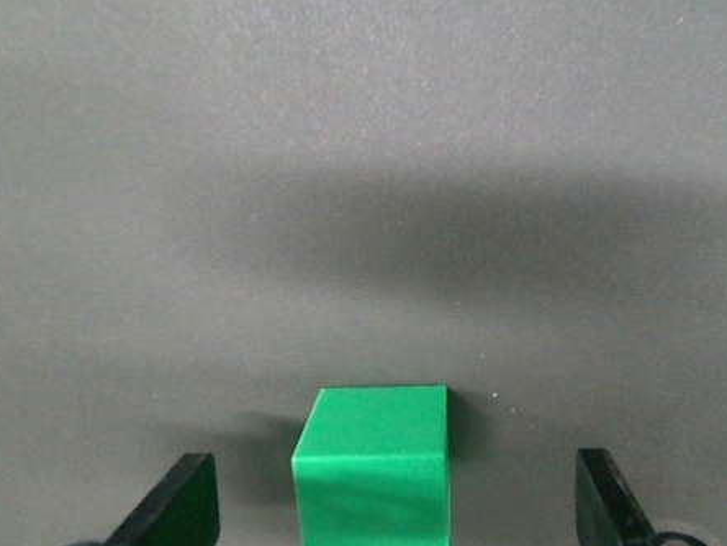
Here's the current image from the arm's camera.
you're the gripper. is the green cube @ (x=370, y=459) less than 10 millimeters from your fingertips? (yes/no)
No

